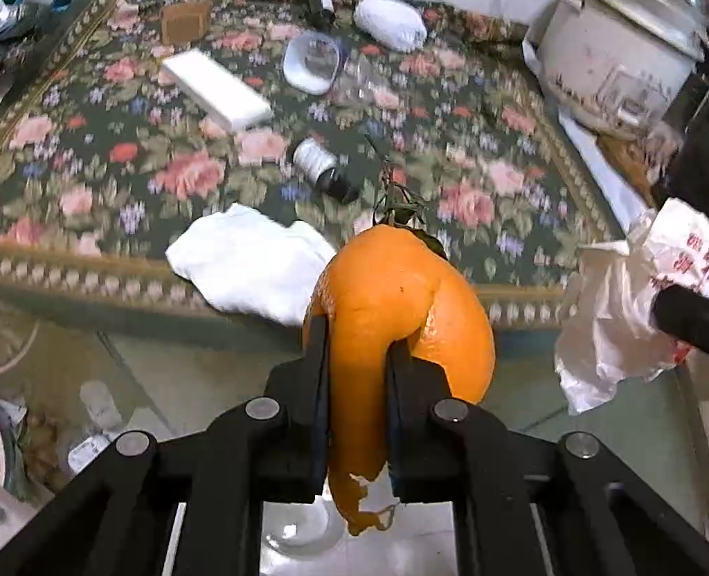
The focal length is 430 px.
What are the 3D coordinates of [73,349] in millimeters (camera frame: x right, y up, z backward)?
(-300, -78, -385)

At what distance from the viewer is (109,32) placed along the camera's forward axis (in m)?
0.449

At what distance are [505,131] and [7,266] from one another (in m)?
0.549

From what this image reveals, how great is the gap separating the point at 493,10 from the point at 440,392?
734mm

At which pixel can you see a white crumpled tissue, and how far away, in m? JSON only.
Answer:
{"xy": [255, 259], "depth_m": 0.302}

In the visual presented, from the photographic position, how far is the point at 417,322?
0.106m

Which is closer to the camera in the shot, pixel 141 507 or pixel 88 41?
pixel 141 507

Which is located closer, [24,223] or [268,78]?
[24,223]

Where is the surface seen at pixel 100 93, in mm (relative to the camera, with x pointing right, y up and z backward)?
(-287, 205, -377)

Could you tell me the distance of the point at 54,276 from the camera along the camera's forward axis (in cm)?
26.3

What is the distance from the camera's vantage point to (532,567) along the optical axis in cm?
4.6

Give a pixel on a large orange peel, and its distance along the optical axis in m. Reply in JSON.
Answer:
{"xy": [406, 307], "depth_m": 0.104}

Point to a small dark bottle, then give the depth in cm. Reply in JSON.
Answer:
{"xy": [324, 169], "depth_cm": 36.2}

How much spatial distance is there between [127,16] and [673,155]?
0.834 metres

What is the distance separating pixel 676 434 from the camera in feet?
1.350

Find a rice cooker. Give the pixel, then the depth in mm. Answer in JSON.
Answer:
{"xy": [614, 50], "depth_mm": 425}

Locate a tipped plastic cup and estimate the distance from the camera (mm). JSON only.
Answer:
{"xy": [313, 61], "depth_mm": 422}

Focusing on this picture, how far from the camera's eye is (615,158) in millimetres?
491

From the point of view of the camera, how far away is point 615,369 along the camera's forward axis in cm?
15.8

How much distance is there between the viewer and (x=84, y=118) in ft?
1.156

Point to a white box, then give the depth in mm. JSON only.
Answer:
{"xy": [215, 90], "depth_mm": 385}

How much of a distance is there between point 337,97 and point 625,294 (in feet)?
1.306

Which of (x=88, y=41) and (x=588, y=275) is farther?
(x=88, y=41)
